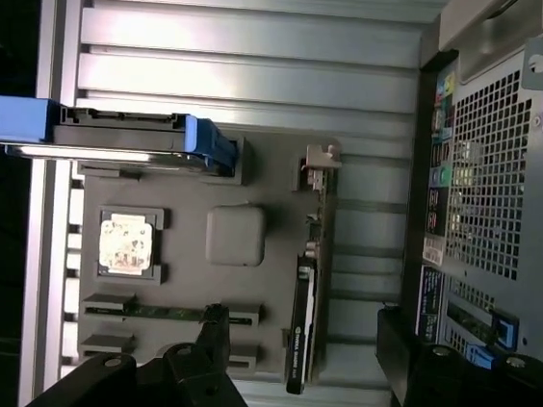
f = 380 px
How far from the camera would you say the spot at <267, 19> is? Measure in centimetres. Format: JSON

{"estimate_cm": 33}

How far from the spot at <267, 19> is the spot at <297, 229>? Measure in centimetres. Format: JSON

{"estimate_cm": 18}

Tell me the distance between the camera and the spot at <297, 229>. Measure in centimetres. Format: JSON

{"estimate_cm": 33}

How much more distant from the viewpoint is the spot at <76, 60> than the spot at <526, 271>? Measure in centimetres. Format: JSON

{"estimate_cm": 16}

Need depth of the spot at <204, 1> from the camera. Measure in centimetres. Format: JSON

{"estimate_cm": 33}

Work out how far the spot at <91, 16> is from the camera's viewpoint. Measure in centimetres. Format: JSON

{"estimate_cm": 33}

Checking: how far is the spot at <102, 117> from my camera right now? Measure in centimetres. Format: JSON

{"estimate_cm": 18}

